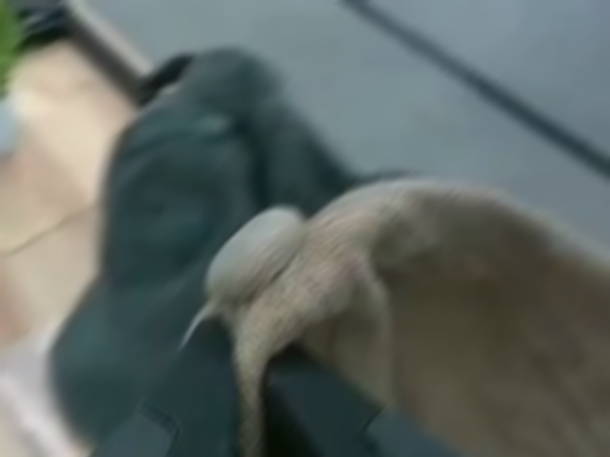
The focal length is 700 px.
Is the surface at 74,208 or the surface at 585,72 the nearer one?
The surface at 74,208.
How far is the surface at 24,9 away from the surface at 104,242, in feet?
Approx. 1.4 ft.
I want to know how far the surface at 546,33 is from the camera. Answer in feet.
Approx. 7.7 ft.
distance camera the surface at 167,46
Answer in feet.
Approx. 6.9 ft.
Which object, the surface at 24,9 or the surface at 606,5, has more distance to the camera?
The surface at 606,5.
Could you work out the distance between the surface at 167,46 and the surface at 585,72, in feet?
Approx. 4.1 ft.
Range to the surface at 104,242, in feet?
Approx. 1.3 ft.
